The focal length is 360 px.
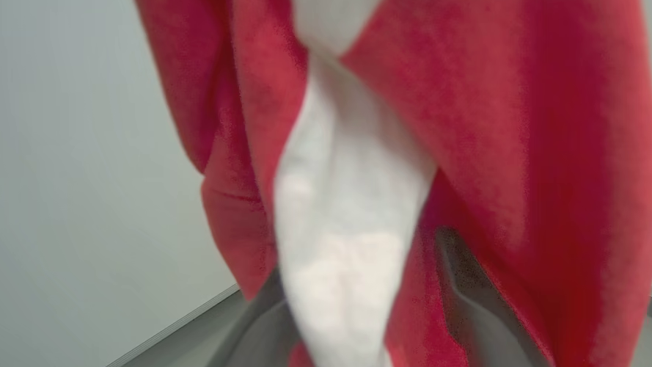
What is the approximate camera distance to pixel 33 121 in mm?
414

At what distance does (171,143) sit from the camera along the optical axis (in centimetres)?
51.4

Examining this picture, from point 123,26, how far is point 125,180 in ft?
0.613

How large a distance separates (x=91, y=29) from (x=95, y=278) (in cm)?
31.4

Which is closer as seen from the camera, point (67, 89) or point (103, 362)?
point (67, 89)

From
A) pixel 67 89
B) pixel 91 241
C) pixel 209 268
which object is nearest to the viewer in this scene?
pixel 67 89

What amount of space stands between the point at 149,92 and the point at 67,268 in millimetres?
248

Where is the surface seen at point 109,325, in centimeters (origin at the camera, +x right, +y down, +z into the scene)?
(-31.6, 20.9, 54.3)

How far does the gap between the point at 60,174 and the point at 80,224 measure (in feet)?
0.227

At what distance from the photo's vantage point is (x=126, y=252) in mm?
524

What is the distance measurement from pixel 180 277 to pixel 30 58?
348mm

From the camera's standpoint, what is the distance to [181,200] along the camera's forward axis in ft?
1.805

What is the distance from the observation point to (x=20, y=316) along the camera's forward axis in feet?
1.522

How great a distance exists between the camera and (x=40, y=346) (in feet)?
1.603

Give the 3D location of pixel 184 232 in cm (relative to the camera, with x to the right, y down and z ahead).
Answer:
(-21.4, 7.6, 57.0)

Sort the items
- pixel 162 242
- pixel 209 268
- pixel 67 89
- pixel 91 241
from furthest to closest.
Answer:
1. pixel 209 268
2. pixel 162 242
3. pixel 91 241
4. pixel 67 89

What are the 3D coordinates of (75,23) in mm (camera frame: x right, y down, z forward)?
(-264, -170, 411)

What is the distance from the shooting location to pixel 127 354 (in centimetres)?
58.3

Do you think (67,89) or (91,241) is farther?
(91,241)

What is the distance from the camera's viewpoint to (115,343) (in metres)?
0.557

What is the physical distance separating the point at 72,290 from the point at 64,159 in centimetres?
17.9

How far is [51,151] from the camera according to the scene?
433 mm

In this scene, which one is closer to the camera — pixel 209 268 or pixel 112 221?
pixel 112 221
